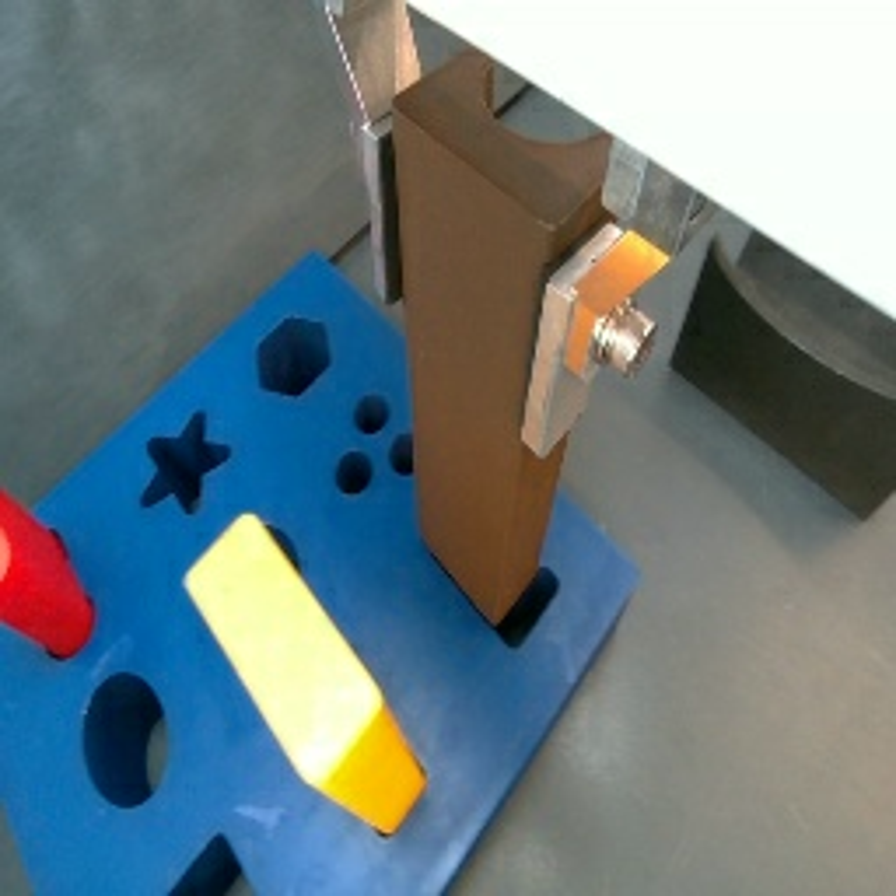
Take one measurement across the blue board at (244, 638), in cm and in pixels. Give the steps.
Physical size ≈ 22.9 cm
Endpoints: (76, 473), (463, 854)
Apparent size = √((463 - 76)² + (854 - 473)²) = 543 px
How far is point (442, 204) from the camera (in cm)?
12.9
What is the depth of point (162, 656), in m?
0.23
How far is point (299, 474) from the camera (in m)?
0.26
